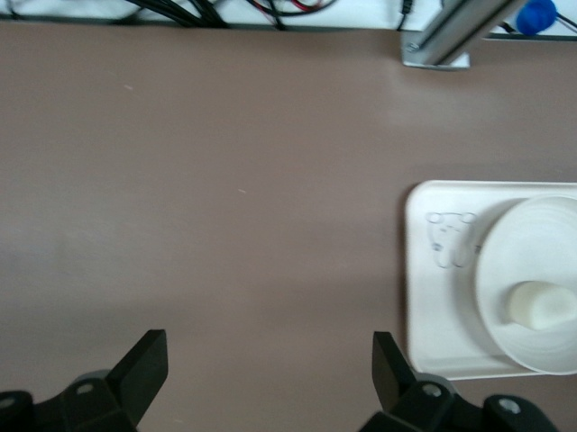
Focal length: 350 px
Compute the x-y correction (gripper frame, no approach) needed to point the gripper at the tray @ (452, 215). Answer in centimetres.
Right by 19 centimetres, up by 5 centimetres
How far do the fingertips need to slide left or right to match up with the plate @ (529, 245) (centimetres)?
Right by 29 centimetres
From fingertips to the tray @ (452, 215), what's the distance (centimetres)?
31 centimetres
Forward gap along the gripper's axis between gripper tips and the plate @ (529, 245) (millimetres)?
247 millimetres
